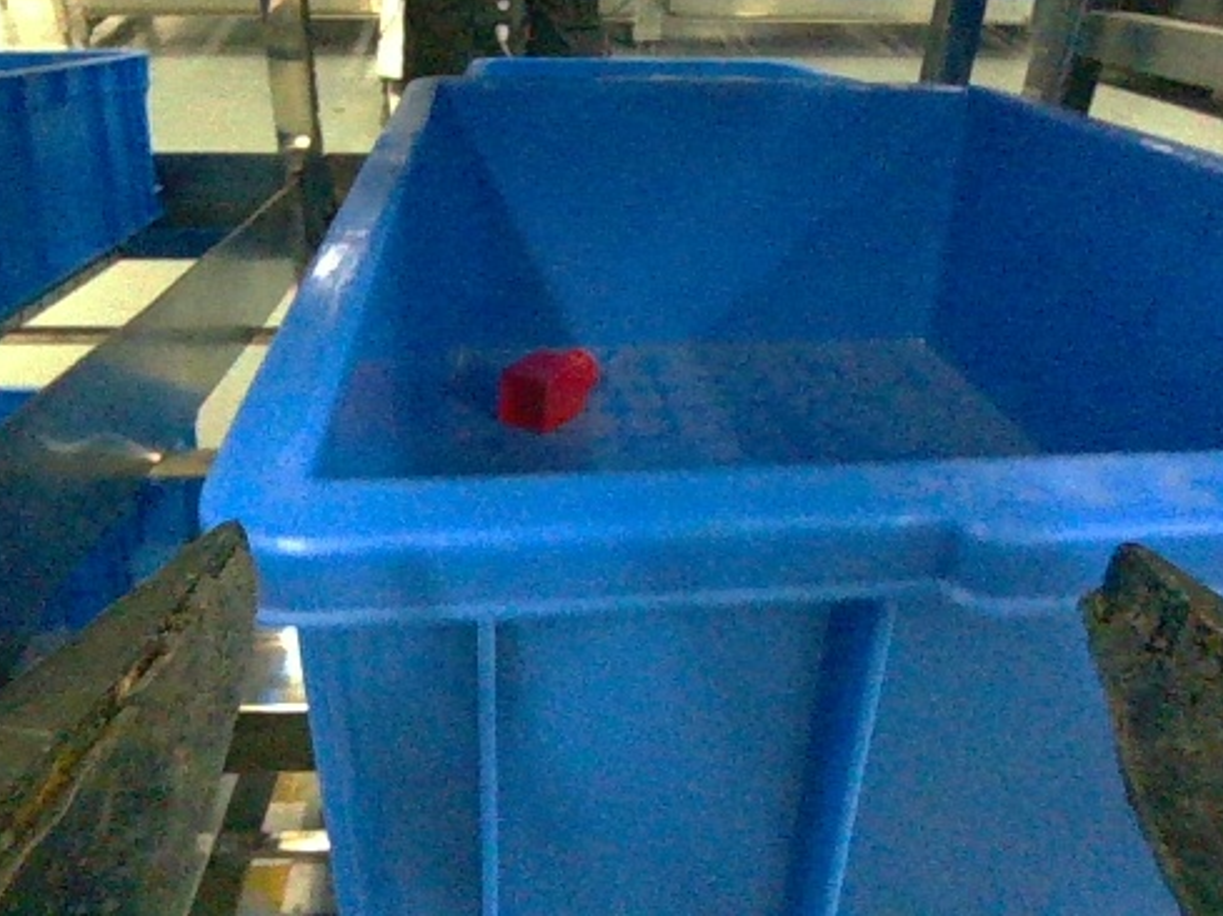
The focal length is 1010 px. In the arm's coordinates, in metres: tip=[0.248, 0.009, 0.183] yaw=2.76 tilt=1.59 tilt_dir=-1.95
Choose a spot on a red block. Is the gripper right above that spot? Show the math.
Red block: pixel (546, 386)
Going straight down, the gripper lands: below the picture
Offset right in the picture ≈ -0.036 m
Offset up in the picture ≈ 0.379 m
Picture right, in the arm's axes = (cos(yaw), sin(yaw)) = (cos(2.76), sin(2.76)) = (-0.928, 0.372)
Picture up, in the arm's axes = (-sin(yaw), cos(yaw)) = (-0.372, -0.928)
Move = offset right · picture right + offset up · picture up = -0.036 · (-0.928, 0.372) + 0.379 · (-0.372, -0.928) = (-0.108, -0.365) m
Target = tip + move = (0.248, 0.009) + (-0.108, -0.365) = (0.140, -0.356) m
Length of the move = √((-0.108)² + (-0.365)²) = 0.381 m
Lined up (within 0.02 m)? 0.381 ≥ 0.02, so no
